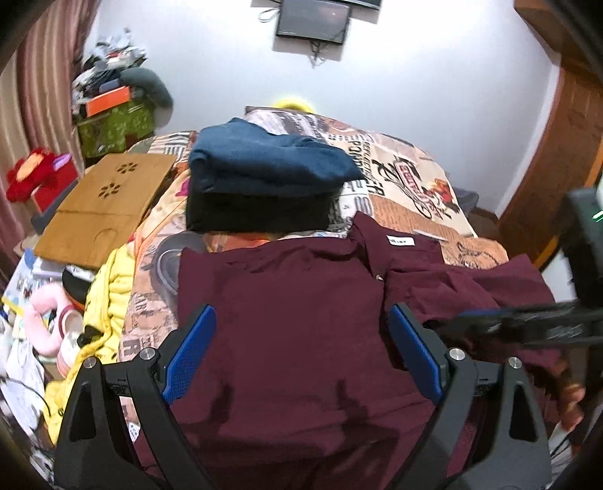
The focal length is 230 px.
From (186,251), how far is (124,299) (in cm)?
13.0

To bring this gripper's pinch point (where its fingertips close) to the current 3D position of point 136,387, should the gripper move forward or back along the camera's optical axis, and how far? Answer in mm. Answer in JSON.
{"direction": "back", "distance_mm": 83}

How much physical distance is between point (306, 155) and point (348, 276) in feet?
0.566

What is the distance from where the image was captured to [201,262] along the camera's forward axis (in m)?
0.261

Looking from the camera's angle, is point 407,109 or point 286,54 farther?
point 407,109

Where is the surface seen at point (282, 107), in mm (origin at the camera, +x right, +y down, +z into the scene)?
(-123, -852, 1282)

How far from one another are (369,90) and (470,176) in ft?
3.664

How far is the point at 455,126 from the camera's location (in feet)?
4.120

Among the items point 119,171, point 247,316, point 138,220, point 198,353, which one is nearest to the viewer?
point 198,353

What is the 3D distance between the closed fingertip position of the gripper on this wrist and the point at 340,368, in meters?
0.107

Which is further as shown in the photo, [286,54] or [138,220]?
[286,54]

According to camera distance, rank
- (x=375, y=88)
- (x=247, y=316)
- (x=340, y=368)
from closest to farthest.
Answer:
(x=340, y=368) < (x=247, y=316) < (x=375, y=88)

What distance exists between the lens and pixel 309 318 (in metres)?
0.239

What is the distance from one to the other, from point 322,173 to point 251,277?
163mm

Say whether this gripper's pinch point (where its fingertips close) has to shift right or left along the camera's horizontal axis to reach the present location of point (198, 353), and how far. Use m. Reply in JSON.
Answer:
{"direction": "left", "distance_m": 0.044}

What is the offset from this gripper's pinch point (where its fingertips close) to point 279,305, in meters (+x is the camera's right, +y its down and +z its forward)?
(-0.025, 0.034, 0.118)

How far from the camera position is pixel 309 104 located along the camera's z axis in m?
1.274

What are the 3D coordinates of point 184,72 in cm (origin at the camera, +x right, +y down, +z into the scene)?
(-76.5, -110.9, 106.7)

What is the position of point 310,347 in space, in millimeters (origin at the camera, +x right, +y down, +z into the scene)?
(8, 101, 209)

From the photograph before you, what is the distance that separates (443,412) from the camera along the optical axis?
42 mm

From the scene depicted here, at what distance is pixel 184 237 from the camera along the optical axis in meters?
0.311

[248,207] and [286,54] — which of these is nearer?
[248,207]

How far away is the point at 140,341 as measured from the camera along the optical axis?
212mm

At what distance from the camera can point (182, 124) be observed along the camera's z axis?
1328 mm

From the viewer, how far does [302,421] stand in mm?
140

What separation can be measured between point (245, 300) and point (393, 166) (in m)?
0.621

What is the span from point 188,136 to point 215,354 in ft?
3.133
